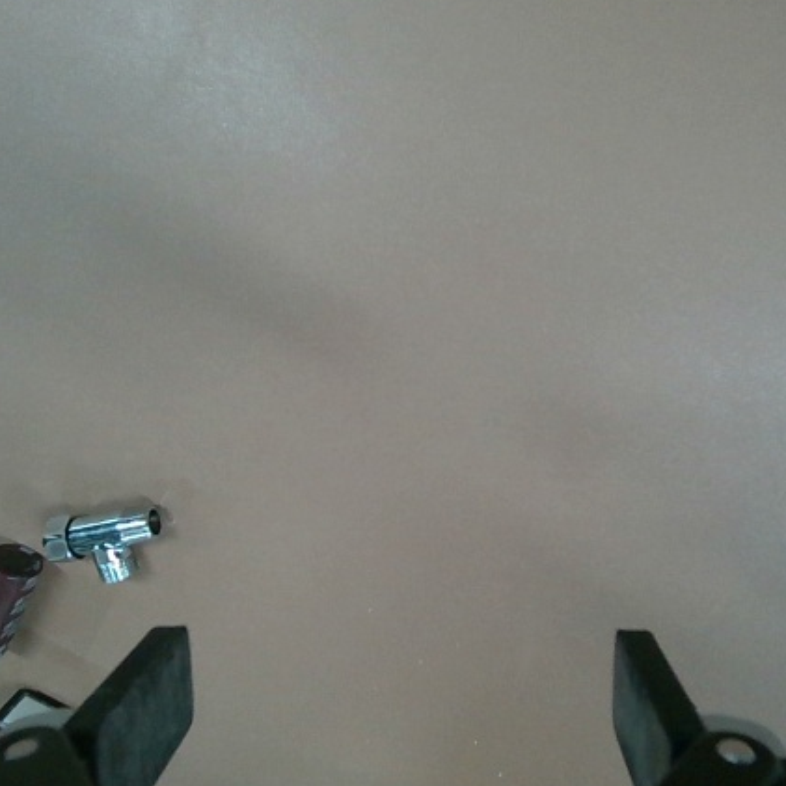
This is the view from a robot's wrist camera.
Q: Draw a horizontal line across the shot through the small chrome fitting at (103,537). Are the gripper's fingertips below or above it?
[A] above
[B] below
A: B
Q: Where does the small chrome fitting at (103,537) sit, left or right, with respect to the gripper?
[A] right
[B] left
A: B
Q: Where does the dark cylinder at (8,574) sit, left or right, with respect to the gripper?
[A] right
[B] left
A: B
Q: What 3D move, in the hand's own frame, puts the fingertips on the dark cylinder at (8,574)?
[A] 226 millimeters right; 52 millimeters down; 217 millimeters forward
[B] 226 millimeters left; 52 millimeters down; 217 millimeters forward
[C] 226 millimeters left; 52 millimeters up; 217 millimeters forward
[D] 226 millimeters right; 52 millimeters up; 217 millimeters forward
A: B
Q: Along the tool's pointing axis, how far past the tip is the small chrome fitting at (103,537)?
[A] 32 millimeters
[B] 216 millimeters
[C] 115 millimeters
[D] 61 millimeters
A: B
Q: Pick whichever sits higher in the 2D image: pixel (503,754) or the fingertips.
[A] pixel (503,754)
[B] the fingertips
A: B
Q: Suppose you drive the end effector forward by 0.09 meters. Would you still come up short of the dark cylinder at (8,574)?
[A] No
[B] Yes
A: B
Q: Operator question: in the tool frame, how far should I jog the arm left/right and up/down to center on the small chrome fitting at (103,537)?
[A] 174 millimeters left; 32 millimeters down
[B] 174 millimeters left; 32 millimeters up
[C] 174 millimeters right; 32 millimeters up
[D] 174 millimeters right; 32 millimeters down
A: A
